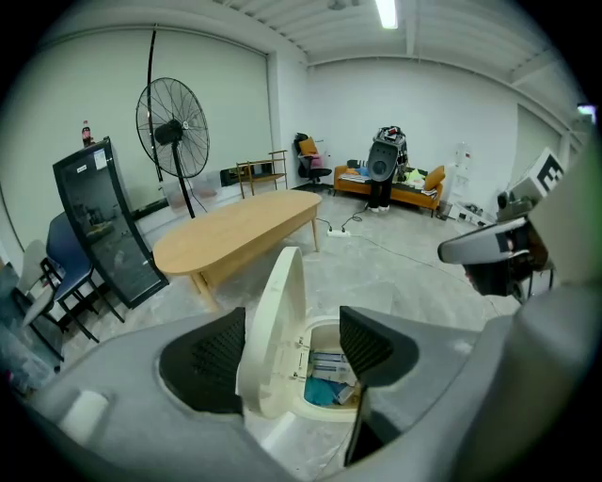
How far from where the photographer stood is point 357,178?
6.887 feet

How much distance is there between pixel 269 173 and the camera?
2.309m

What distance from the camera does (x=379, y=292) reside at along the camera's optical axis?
0.778 m

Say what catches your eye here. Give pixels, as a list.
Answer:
- big black pedestal fan (173, 127)

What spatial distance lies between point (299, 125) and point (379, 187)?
1843 mm

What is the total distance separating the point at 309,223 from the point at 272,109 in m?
2.001

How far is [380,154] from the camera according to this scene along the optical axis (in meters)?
1.428

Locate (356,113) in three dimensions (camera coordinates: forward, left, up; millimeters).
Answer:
(1975, -1096, 2309)

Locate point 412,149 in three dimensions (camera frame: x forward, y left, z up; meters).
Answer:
(1.826, -2.017, 1.582)

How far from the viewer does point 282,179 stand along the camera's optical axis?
2.307 metres

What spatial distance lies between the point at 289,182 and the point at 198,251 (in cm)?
236.1

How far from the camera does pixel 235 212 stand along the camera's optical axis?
742 mm

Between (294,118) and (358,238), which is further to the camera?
(294,118)

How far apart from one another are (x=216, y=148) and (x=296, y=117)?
1.590m

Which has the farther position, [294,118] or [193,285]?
[294,118]

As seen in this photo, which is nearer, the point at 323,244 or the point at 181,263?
the point at 181,263

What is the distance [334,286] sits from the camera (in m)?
0.846

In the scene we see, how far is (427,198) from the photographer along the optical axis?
155.9 centimetres
